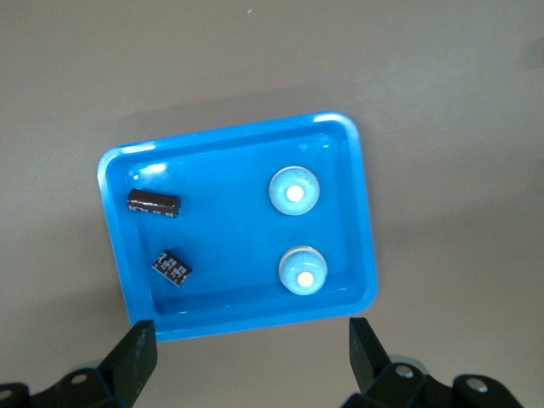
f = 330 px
> quick q: the tray @ (x=230, y=246) under 90 cm from the cam?
Yes.
> how far is the tray @ (x=230, y=246) from the point at (x=243, y=19) in real life
Roughly is fine.
30 cm.
> Depth reading at the point at (x=52, y=112)? Roughly is fine.
43 cm.
> How far is the point at (x=52, y=112) to the point at (x=254, y=349)? Roughly is fine.
43 cm.
> Would the point at (x=43, y=253) be more than 30 cm from the camera in this shot?
Yes.
> Report the depth value at the point at (x=254, y=349). Roughly is fine.
47 cm.
